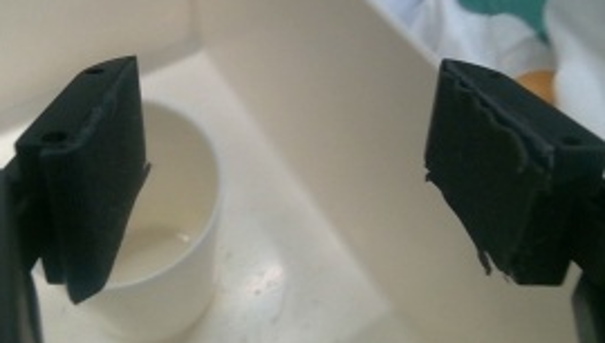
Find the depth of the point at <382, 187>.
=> ~21.3 centimeters
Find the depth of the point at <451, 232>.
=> ~18.7 centimeters
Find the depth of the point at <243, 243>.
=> ~26.2 centimeters
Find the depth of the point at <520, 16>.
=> ~36.0 centimeters
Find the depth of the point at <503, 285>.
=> ~17.6 centimeters
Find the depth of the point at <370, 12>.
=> ~16.8 centimeters
